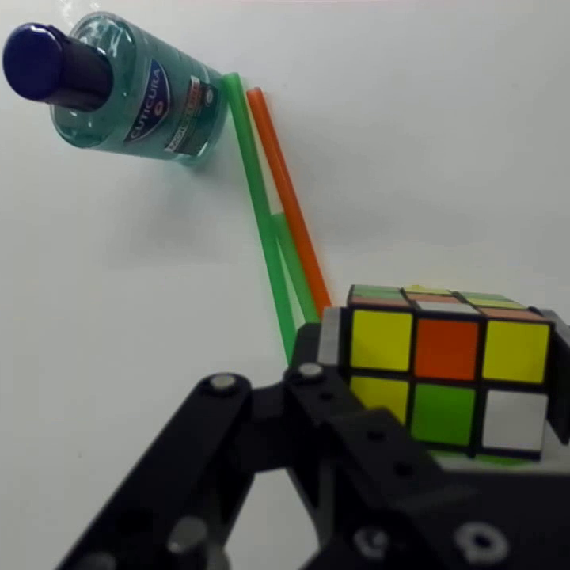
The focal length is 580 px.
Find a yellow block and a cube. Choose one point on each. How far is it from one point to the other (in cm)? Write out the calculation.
Yellow block: pixel (516, 339), depth: about 15.2 cm
Cube: pixel (516, 408), depth: about 15.3 cm
Difference across the image: about 1.8 cm
Depth difference = 15.3 - 15.2 = 0.1 cm
Straight-line distance = sqrt(difference across the image^2 + depth difference^2) = sqrt(1.8^2 + 0.1^2) = 1.8 cm
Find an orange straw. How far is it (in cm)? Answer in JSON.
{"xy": [256, 97], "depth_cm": 28.6}
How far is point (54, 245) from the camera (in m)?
0.327
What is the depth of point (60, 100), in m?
0.191
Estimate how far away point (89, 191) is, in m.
0.318
